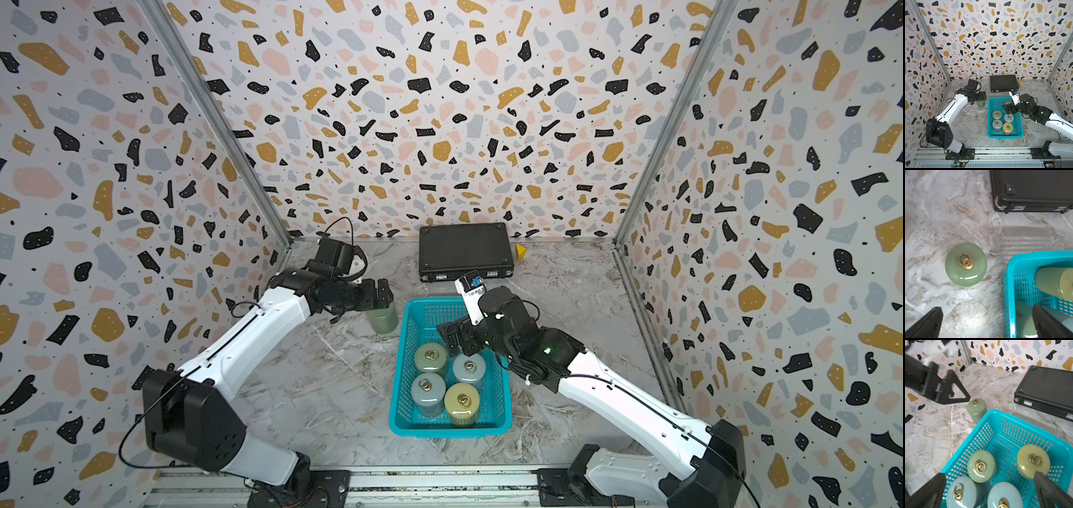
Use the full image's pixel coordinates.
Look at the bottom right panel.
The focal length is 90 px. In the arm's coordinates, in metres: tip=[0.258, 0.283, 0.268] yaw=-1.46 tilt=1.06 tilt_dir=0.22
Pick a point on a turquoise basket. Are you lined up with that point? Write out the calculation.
Turquoise basket: pixel (1003, 415)
Where the gripper would land if lowered vertically: (1003, 485)
Gap right in the picture ≈ 0.013 m
Gap up in the picture ≈ 0.183 m
Picture right, in the arm's axes = (cos(yaw), sin(yaw)) = (cos(-1.46), sin(-1.46)) = (0.111, -0.994)
Picture up, in the arm's axes = (-sin(yaw), cos(yaw)) = (0.994, 0.111)
Move = gap right × picture right + gap up × picture up = 0.013 × (0.111, -0.994) + 0.183 × (0.994, 0.111) = (0.183, 0.007) m
Goal = tip + move = (0.258, 0.283) + (0.183, 0.007) = (0.441, 0.290) m
Distance to move = √(0.183² + 0.007²) = 0.183 m
Lined up (within 0.02 m)? 0.183 ≥ 0.02, so no
